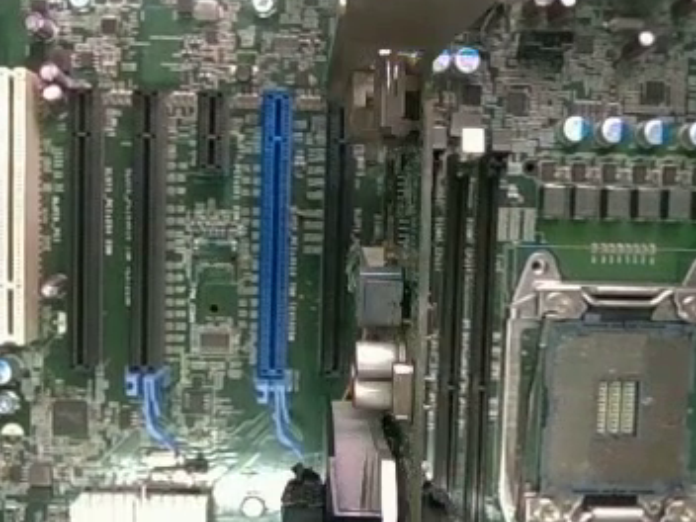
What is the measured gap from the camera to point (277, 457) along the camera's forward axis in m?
0.260

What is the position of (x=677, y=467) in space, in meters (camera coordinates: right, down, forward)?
(0.112, 0.071, 0.267)

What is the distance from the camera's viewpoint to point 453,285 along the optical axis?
0.851ft

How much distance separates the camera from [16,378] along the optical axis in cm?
25.4

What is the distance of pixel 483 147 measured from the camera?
9.50 inches

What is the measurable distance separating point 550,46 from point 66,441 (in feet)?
0.672

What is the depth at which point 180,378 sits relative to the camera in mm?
258

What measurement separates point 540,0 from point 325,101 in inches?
2.95

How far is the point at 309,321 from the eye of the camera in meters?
0.258

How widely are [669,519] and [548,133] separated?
0.137 meters

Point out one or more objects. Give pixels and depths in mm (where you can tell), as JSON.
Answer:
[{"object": "CPU socket", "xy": [621, 402], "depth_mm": 266}, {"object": "gpu", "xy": [368, 313]}]

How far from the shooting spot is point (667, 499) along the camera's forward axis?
0.875 ft

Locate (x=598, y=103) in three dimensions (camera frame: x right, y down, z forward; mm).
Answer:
(83, -52, 261)

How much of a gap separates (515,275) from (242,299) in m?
0.091

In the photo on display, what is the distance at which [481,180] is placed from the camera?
254 mm
